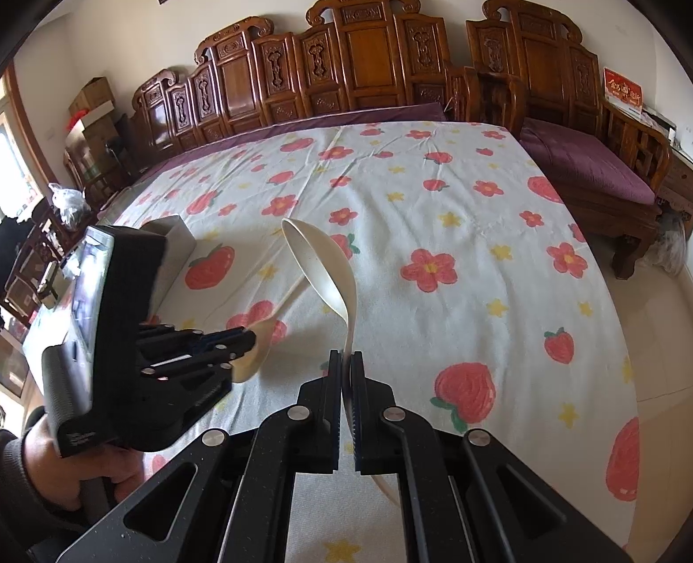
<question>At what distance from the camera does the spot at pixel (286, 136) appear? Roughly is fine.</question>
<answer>63cm</answer>
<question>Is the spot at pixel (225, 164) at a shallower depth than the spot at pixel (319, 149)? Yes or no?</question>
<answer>no</answer>
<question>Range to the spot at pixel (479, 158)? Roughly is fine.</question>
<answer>40cm</answer>
